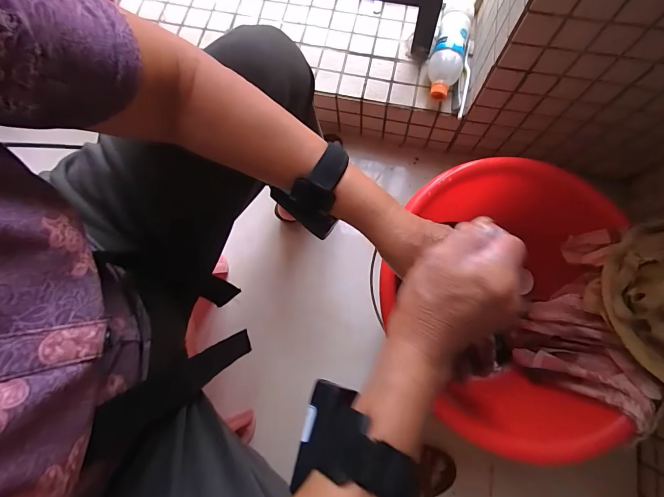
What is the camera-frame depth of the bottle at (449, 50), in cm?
64.2
